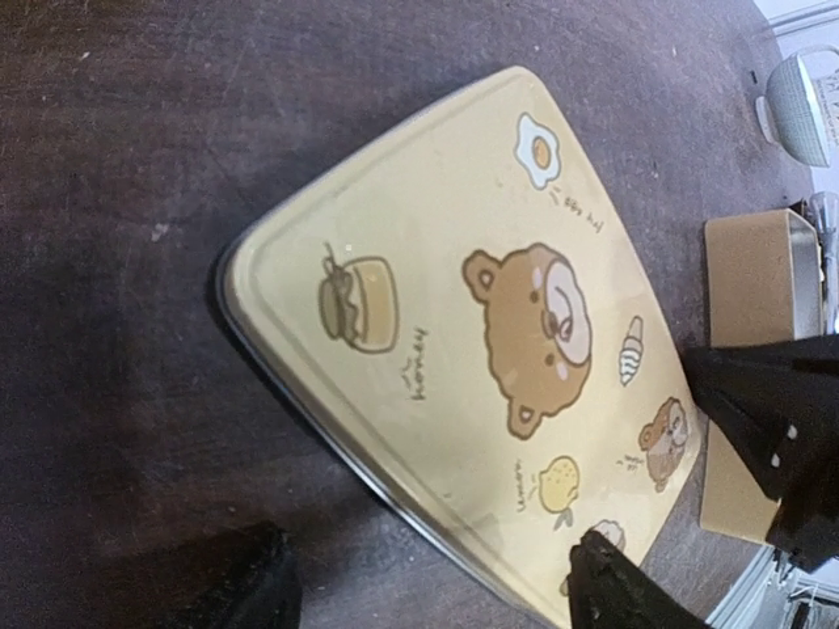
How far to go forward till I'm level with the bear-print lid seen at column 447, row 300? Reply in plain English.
Projected onto the approach axis, the distance from the fingertips to the bear-print lid seen at column 447, row 300 comes to 3.3 centimeters.

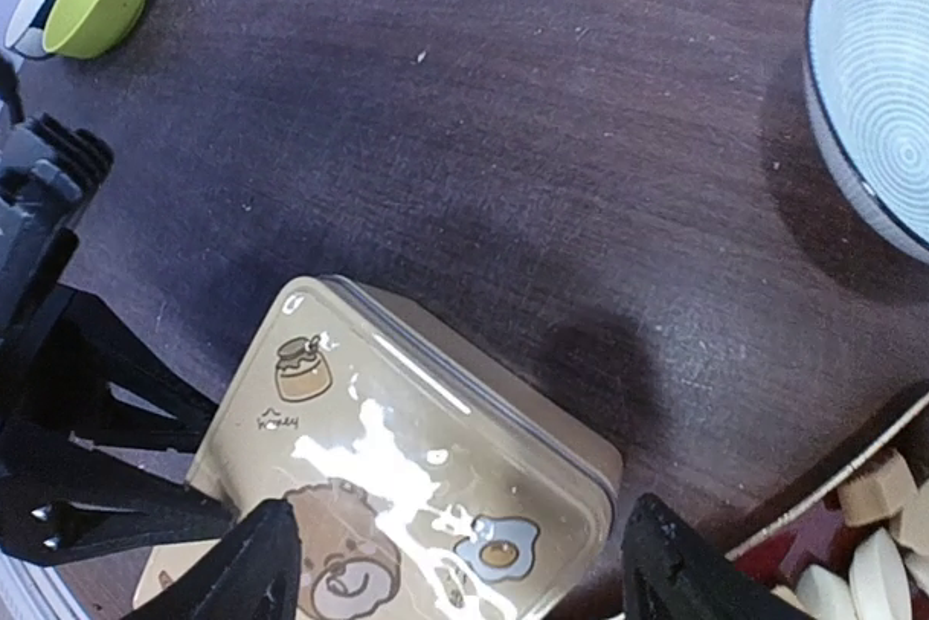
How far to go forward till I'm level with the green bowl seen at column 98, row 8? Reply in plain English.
Projected onto the approach axis, the distance from the fingertips to the green bowl seen at column 98, row 8 comes to 27.8 centimeters.

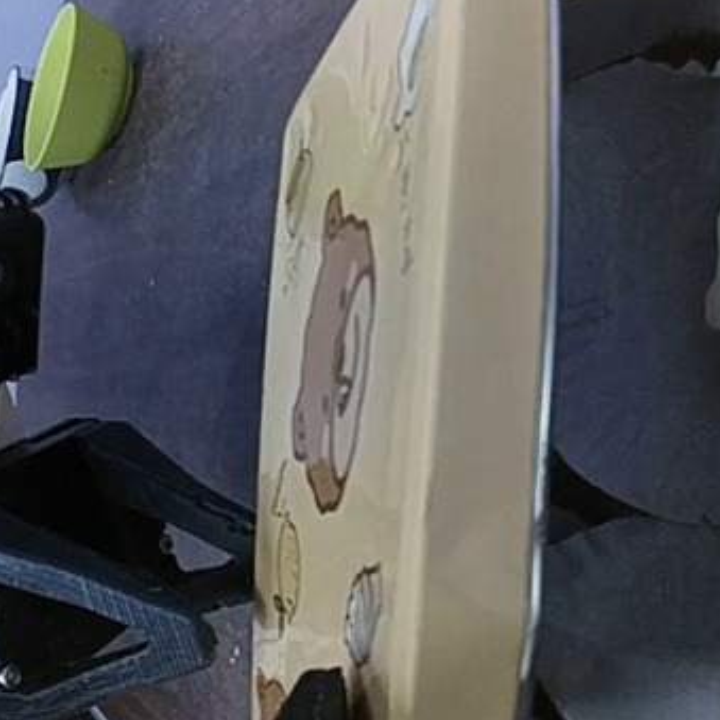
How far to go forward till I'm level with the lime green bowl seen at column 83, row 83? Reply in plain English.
Projected onto the approach axis, the distance from the fingertips to the lime green bowl seen at column 83, row 83 comes to 34.7 centimeters.

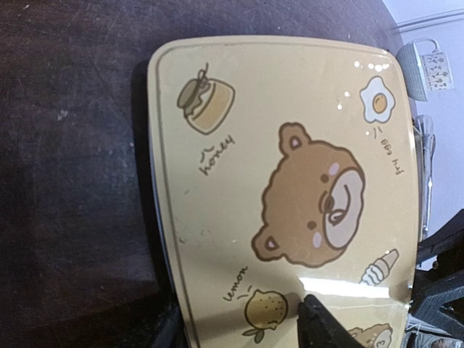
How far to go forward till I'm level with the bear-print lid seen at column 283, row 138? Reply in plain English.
Projected onto the approach axis, the distance from the fingertips to the bear-print lid seen at column 283, row 138 comes to 2.2 centimeters.

